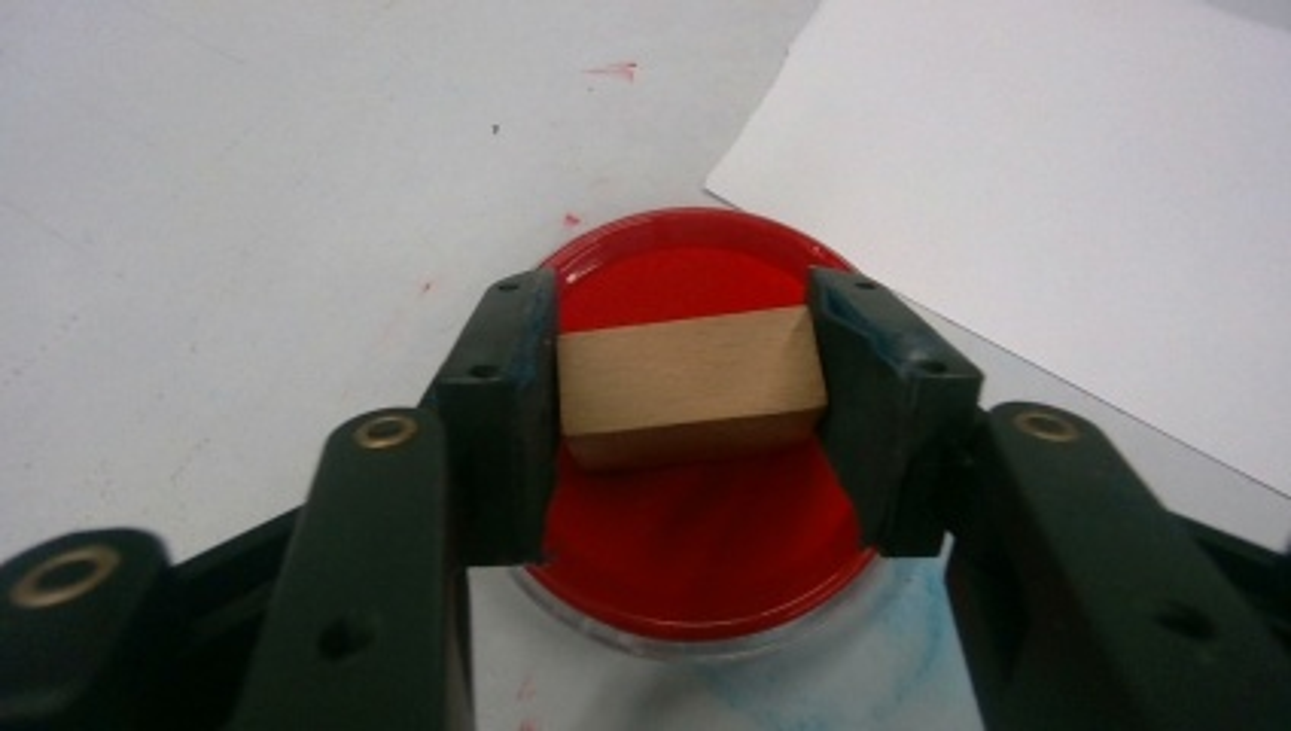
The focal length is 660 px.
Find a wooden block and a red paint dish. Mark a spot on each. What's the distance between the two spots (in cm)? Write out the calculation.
Wooden block: pixel (695, 388), depth ≈ 8.5 cm
Red paint dish: pixel (701, 552), depth ≈ 10.4 cm
Gap in the image plane ≈ 2.7 cm
Depth gap = 10.4 - 8.5 = 1.9 cm
Total distance = √(gap in the image plane² + depth gap²) = √(2.7² + 1.9²) = 3.3 cm
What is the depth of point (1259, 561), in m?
0.061
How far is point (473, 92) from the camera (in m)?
0.159
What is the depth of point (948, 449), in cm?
7.2
